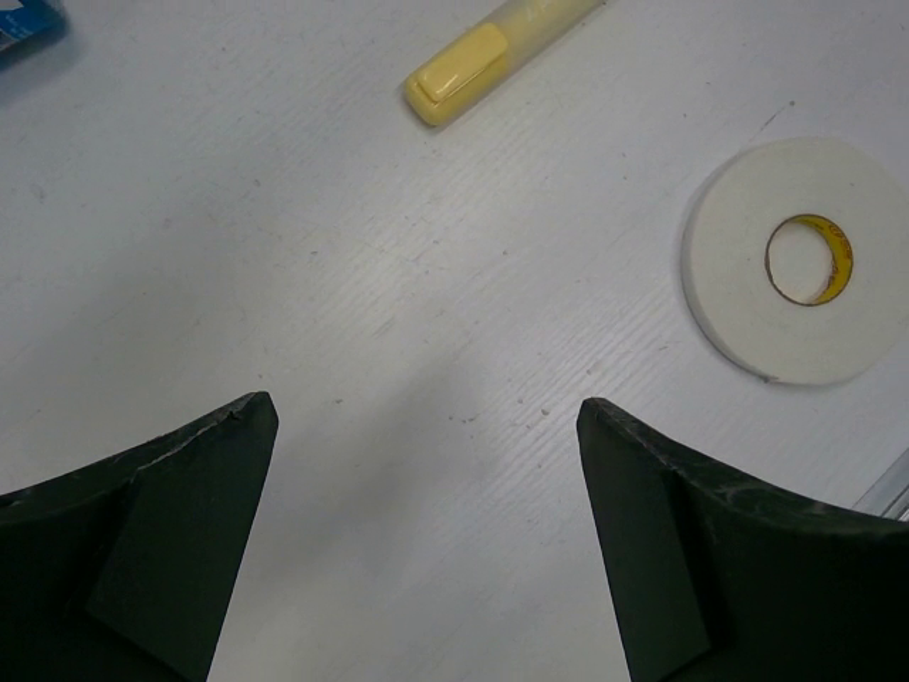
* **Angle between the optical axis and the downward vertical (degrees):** 6
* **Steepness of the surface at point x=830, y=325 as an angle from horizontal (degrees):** 1
